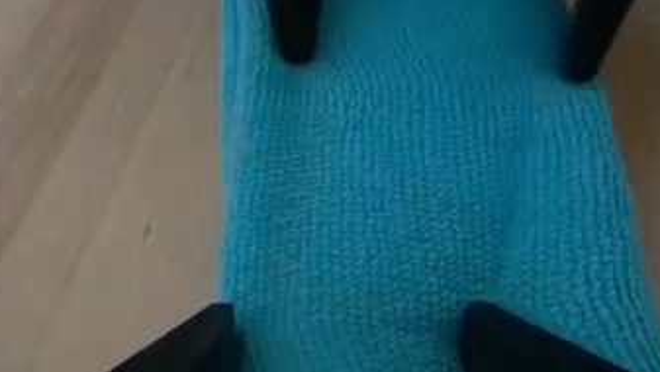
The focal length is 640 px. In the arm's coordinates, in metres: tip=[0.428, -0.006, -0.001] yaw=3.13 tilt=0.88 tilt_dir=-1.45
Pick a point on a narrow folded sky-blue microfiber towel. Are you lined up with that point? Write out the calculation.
Narrow folded sky-blue microfiber towel: pixel (427, 243)
Spot straight below the gripper: (363, 339)
Gap right in the picture ≈ 0.013 m
Gap up in the picture ≈ 0.017 m
Picture right, in the arm's axes = (cos(yaw), sin(yaw)) = (cos(3.13), sin(3.13)) = (-1.000, 0.012)
Picture up, in the arm's axes = (-sin(yaw), cos(yaw)) = (-0.012, -1.000)
Move = gap right × picture right + gap up × picture up = 0.013 × (-1.000, 0.012) + 0.017 × (-0.012, -1.000) = (-0.013, -0.017) m
Target = tip + move = (0.428, -0.006) + (-0.013, -0.017) = (0.415, -0.023) m
Length of the move = √((-0.013)² + (-0.017)²) = 0.021 m
Lined up (within 0.02 m)? 0.021 ≥ 0.02, so no
